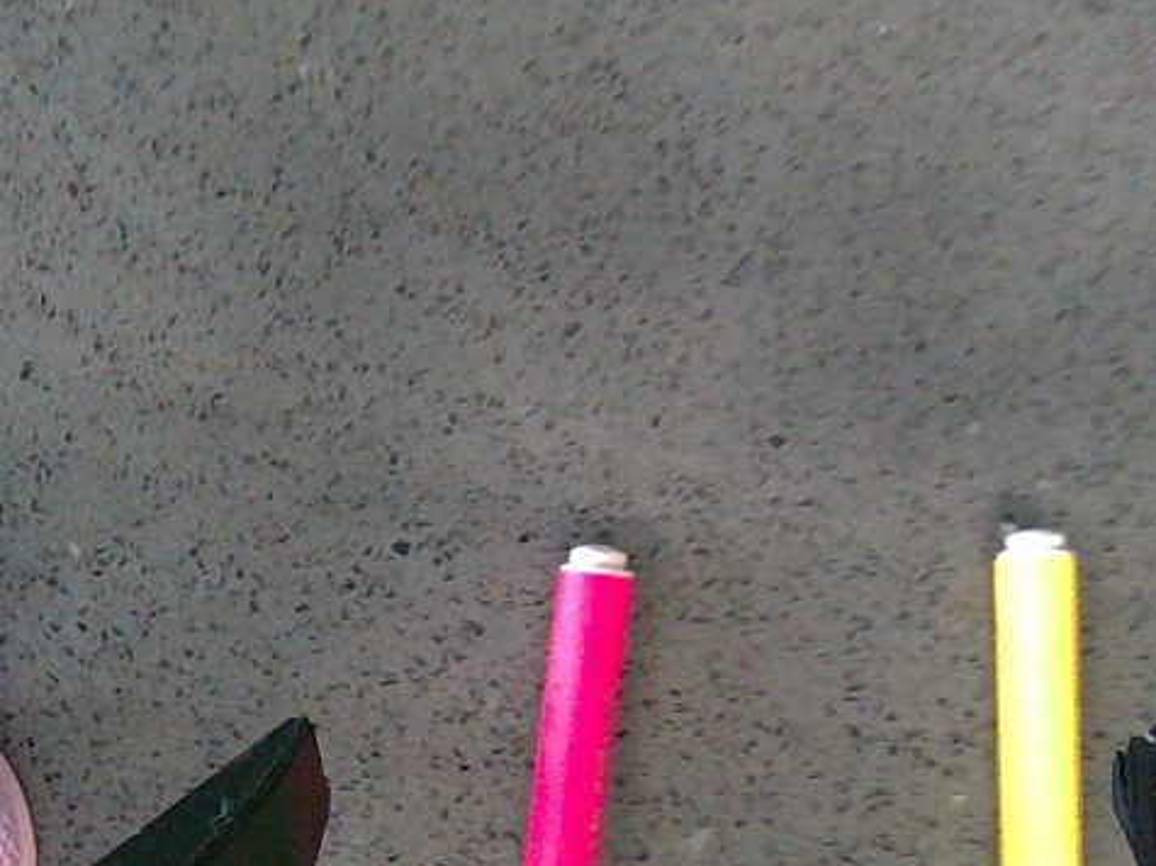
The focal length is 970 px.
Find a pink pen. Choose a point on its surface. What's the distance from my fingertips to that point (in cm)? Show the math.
Where the fingertips would meet: pixel (699, 752), depth ≈ 10.0 cm
Pink pen: pixel (587, 645), depth ≈ 19.9 cm
Forward = object depth - fingertip depth = 19.9 - 10.0 = 9.9 cm
Right of the fingertips ≈ -1.5 cm
Down from the fingertips ≈ 0.0 cm
Total distance = sqrt(forward^2 + right^2 + down^2) = sqrt(9.9^2 + (-1.5)^2 + 0.0^2) = 10.0 cm
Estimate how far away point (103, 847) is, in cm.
21.0
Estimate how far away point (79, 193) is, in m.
0.225
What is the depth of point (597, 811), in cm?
19.8
